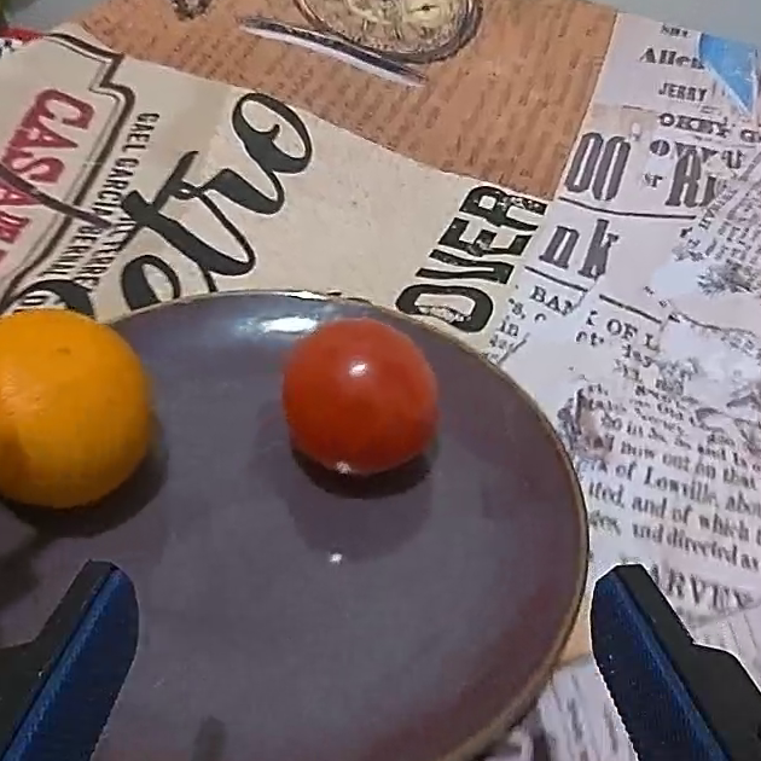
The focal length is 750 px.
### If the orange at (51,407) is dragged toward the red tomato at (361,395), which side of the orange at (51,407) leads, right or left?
right

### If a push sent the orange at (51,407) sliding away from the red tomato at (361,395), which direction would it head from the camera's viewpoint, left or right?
left

